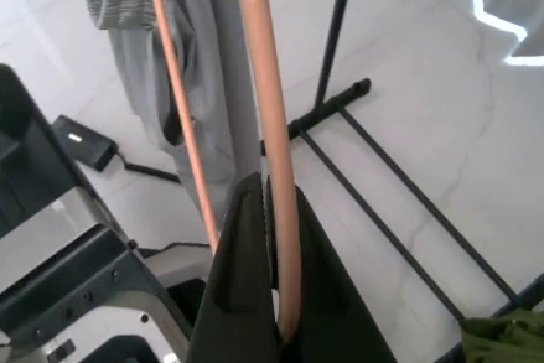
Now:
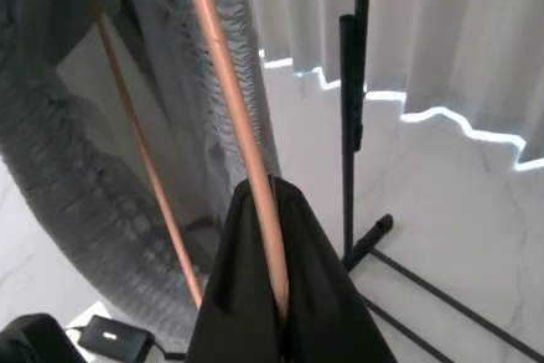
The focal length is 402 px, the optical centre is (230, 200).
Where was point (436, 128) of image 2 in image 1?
[448, 0]
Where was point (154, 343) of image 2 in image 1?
[116, 153]
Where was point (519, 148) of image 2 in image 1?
[518, 40]
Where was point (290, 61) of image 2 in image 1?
out of view
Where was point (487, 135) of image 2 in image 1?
[494, 21]
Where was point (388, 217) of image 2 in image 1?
[366, 81]
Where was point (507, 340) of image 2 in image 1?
[432, 210]
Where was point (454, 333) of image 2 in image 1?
[389, 196]
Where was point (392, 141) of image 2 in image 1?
[397, 5]
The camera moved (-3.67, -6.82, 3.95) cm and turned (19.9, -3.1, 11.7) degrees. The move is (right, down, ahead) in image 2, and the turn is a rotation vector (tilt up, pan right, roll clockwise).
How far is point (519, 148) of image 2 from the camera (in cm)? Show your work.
In image 1: (518, 40)
Lens distortion: too large to triangulate
Estimated depth ≈ 128.8 cm
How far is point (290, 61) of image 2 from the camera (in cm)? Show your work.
In image 1: out of view, so can't triangulate
Estimated depth ≈ 185.5 cm
